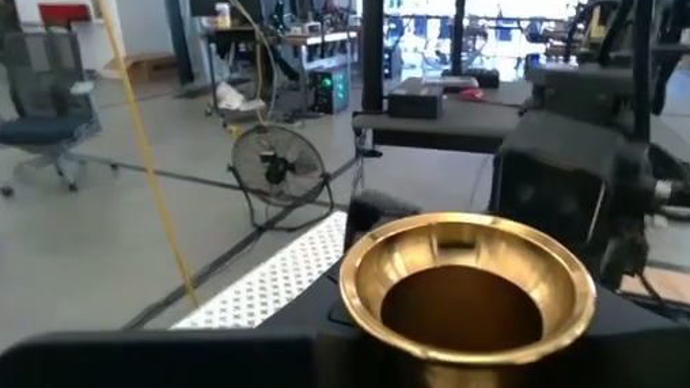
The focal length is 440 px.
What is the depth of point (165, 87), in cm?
558.8
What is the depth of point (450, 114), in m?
0.988
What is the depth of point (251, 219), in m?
2.564
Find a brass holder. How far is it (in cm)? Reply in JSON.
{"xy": [469, 292], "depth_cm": 8.6}
